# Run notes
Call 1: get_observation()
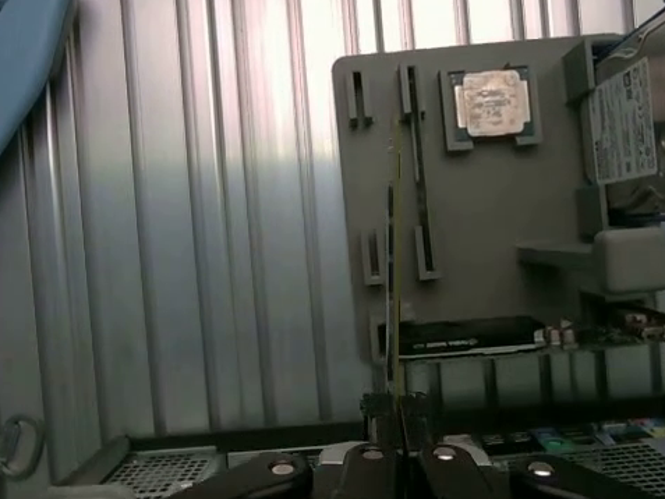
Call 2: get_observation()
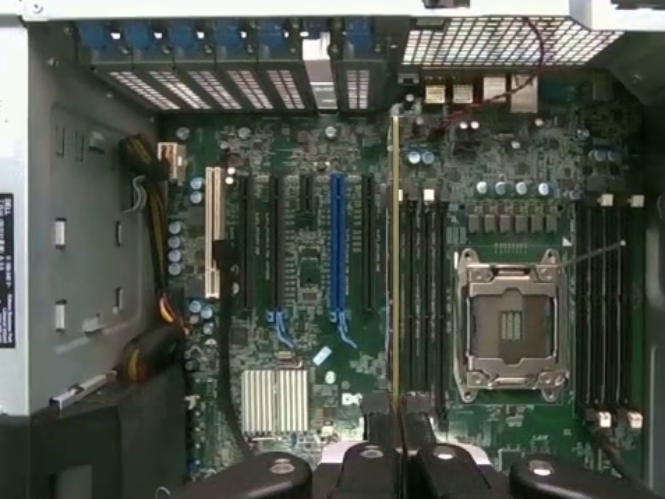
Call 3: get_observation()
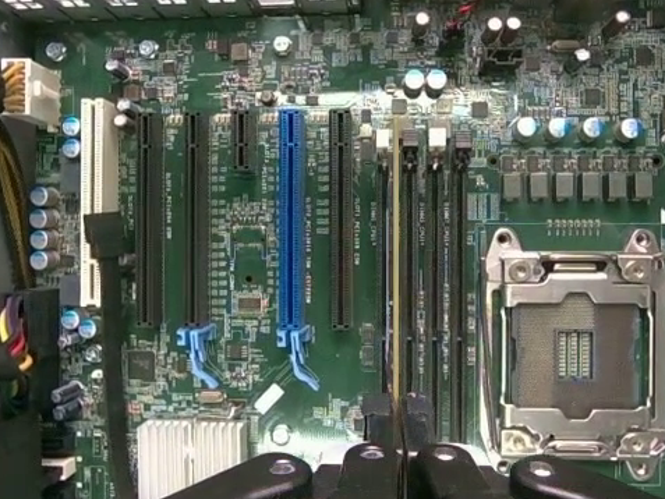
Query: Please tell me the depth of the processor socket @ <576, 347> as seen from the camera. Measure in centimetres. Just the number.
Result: 21.9
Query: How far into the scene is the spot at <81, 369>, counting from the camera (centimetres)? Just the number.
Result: 24.5
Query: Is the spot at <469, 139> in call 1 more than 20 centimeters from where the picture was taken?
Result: yes
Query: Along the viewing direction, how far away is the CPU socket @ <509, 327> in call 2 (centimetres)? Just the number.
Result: 36.4
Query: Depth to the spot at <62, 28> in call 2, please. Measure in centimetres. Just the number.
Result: 25.3
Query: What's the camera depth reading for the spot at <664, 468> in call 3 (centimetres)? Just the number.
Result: 21.9
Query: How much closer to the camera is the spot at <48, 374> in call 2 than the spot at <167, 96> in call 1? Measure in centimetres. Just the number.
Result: 14.6
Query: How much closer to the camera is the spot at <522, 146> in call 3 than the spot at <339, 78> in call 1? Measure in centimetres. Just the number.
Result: 15.9
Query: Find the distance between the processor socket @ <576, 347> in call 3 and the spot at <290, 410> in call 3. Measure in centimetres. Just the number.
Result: 12.1
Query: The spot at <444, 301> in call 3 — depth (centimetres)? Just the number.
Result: 22.5
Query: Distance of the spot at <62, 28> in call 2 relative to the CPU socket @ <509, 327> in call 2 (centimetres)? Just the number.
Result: 30.8
